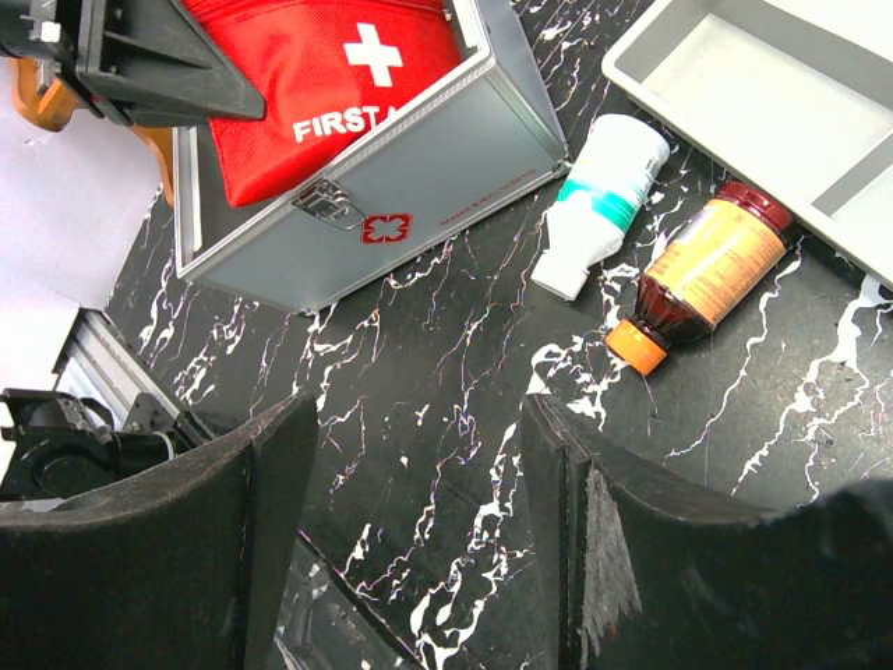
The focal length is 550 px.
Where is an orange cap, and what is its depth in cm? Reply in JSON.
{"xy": [628, 341], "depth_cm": 27.6}
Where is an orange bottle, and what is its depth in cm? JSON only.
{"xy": [736, 237], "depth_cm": 25.1}
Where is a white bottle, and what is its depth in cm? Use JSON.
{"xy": [621, 159], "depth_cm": 29.4}
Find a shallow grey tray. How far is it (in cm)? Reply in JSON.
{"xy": [779, 84], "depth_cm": 29.4}
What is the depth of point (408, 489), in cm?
37.3
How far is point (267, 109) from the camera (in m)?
0.283
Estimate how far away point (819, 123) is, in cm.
27.8
